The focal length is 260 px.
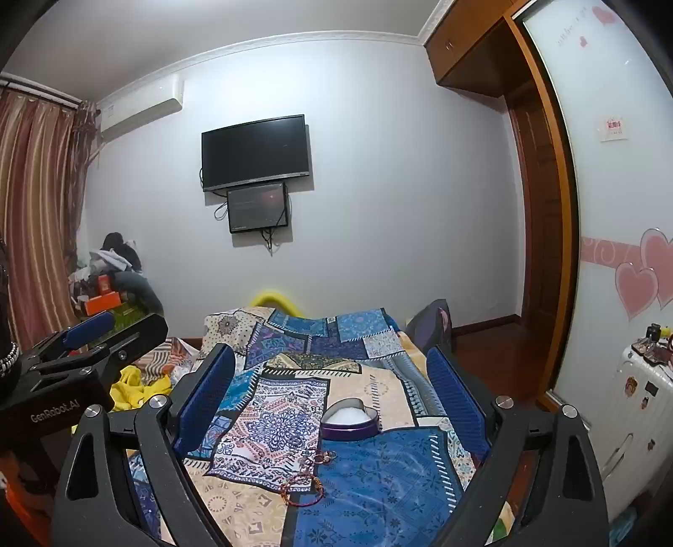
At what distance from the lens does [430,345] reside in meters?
1.516

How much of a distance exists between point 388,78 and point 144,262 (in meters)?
2.339

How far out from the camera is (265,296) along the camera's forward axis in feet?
5.664

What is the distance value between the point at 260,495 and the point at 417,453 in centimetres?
23.2

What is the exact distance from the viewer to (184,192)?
5.205 feet

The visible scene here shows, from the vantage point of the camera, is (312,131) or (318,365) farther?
(312,131)

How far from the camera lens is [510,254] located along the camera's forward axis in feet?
5.844

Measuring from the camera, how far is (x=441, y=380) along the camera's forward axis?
0.346 ft

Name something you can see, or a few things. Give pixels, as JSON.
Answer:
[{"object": "white suitcase", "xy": [635, 404]}, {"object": "bracelet", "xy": [301, 491]}, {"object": "wardrobe door", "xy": [610, 211]}]

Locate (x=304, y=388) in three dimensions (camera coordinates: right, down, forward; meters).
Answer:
(-0.053, 0.246, 0.547)

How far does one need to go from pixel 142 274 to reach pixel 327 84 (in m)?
1.995

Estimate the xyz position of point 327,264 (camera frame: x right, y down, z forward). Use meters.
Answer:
(-0.002, -0.097, 1.726)

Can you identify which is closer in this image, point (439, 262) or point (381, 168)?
point (381, 168)

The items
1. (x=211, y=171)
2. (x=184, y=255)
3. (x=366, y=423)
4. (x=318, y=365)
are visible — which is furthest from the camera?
(x=184, y=255)

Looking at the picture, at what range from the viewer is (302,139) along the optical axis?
1.502m

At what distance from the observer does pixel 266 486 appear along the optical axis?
0.269m

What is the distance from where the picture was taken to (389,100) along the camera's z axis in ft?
5.004

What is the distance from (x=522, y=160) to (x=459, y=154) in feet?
1.980
